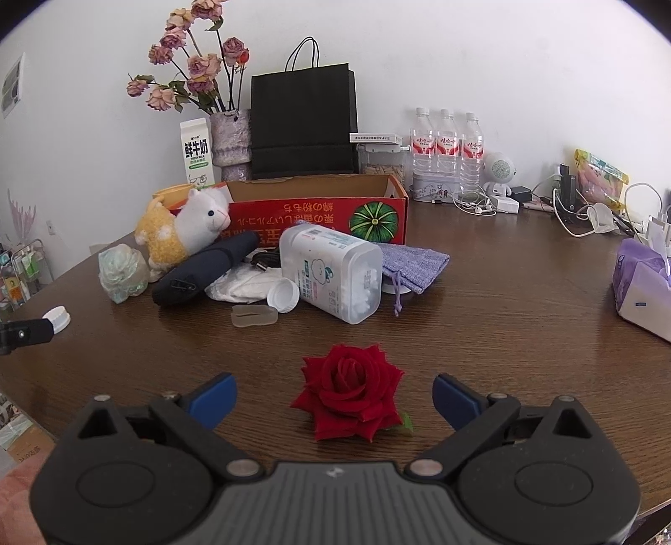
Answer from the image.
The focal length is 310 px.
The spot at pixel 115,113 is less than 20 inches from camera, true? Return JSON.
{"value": false}
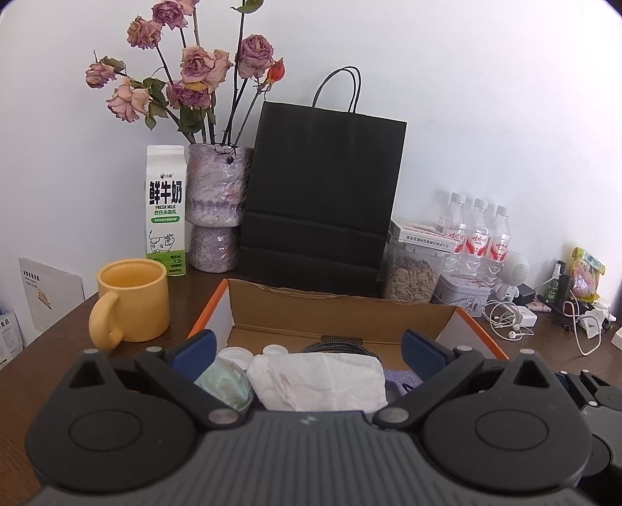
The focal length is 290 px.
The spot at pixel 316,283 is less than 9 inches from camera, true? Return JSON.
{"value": false}
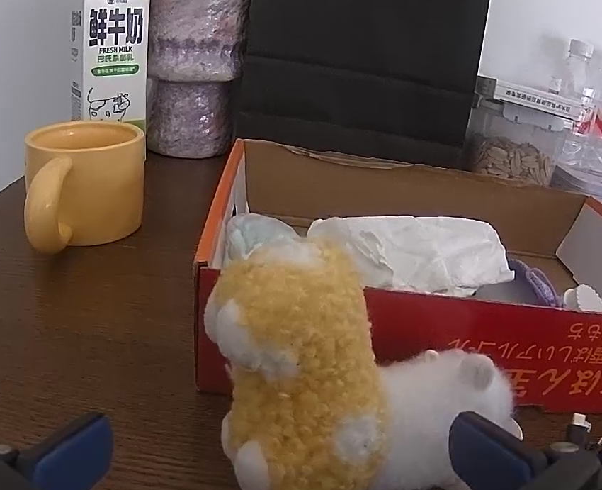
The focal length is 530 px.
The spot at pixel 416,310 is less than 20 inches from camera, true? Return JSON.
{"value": true}
